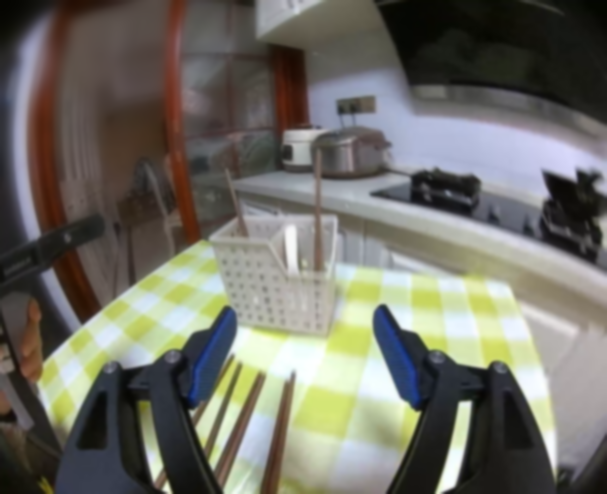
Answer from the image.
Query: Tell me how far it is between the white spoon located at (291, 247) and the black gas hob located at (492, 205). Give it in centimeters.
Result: around 48.3 centimetres
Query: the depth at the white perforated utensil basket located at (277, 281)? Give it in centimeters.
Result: around 28.1 centimetres
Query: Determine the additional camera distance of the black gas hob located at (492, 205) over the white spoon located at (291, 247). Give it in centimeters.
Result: around 10.3 centimetres
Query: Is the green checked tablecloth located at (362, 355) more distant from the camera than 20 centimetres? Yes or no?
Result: yes
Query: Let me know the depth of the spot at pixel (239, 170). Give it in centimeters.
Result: around 130.7 centimetres
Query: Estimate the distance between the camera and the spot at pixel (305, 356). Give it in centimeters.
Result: around 28.4 centimetres
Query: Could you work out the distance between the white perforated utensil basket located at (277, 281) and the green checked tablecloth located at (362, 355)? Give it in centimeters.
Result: around 14.5 centimetres
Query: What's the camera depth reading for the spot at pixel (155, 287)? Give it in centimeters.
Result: around 44.2 centimetres
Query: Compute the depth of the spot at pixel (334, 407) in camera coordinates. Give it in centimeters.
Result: around 21.4 centimetres
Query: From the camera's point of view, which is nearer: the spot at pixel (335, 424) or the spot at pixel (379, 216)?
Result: the spot at pixel (335, 424)
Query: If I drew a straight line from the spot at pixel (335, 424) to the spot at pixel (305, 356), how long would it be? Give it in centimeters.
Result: around 10.4 centimetres
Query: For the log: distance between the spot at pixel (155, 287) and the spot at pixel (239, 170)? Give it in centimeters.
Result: around 103.4 centimetres
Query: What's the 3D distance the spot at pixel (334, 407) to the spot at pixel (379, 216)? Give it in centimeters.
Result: around 44.1 centimetres
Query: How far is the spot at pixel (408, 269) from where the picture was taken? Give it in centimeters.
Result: around 55.8 centimetres
